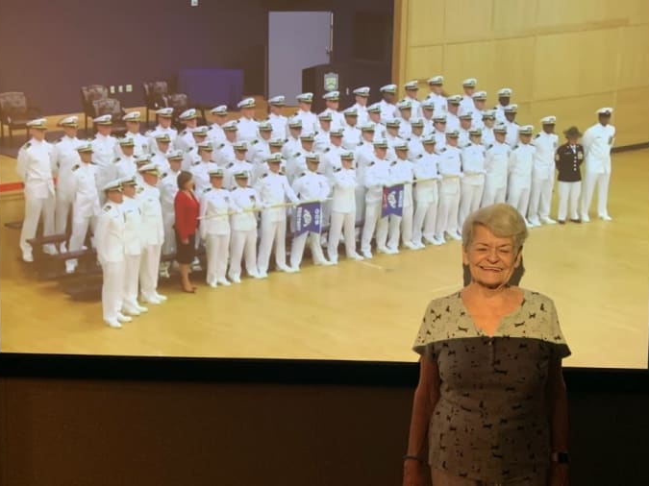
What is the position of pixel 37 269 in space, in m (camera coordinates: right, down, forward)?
(-1.02, 0.09, 3.82)

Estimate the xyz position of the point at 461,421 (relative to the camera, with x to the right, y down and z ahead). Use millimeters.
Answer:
(325, 424, 2561)

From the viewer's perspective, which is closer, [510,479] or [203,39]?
[510,479]

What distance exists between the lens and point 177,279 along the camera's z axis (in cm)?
390

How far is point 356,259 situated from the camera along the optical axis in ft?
13.2

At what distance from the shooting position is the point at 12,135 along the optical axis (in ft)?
12.0

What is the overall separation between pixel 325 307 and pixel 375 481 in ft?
2.11

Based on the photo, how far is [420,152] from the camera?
166 inches

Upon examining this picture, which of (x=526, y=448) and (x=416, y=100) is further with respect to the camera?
(x=416, y=100)

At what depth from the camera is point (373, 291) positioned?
3941 mm

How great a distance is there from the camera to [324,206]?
411 cm

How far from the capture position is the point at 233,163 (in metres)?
4.07

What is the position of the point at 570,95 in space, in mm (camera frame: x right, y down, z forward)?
(864, -518, 3781)

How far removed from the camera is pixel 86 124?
3762 mm

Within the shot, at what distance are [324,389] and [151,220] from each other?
2.85 feet

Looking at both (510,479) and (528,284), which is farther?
(528,284)

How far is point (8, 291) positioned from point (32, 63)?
2.63 feet

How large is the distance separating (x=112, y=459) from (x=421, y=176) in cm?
157

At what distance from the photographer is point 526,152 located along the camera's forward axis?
3.97 meters

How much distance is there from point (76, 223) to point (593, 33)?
196cm

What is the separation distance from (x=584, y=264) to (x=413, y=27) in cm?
105
